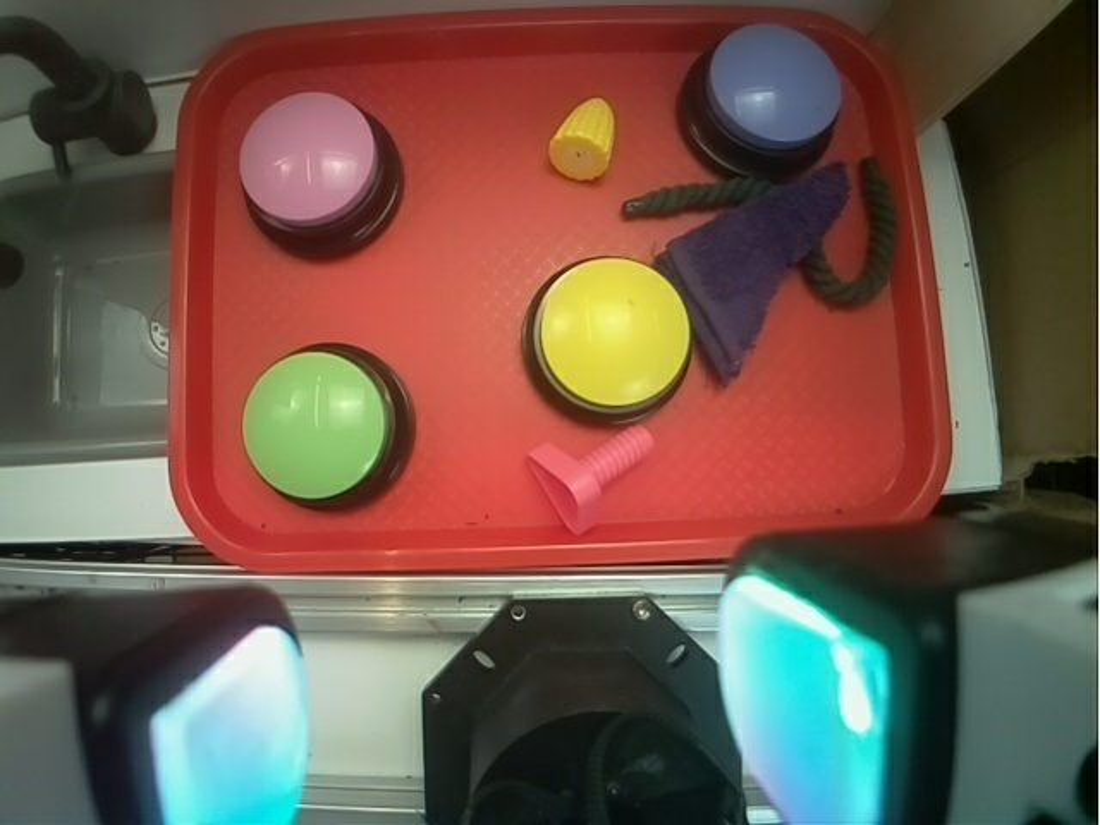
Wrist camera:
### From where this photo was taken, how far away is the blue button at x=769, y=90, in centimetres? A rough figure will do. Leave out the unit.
28

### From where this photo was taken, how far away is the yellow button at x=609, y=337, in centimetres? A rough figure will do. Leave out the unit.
27

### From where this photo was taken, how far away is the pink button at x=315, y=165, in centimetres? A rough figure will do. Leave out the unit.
28

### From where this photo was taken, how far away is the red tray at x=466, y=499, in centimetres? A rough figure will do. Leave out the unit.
29

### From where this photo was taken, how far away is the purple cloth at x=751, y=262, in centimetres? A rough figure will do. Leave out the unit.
29

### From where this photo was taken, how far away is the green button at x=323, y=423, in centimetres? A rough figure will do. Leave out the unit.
26

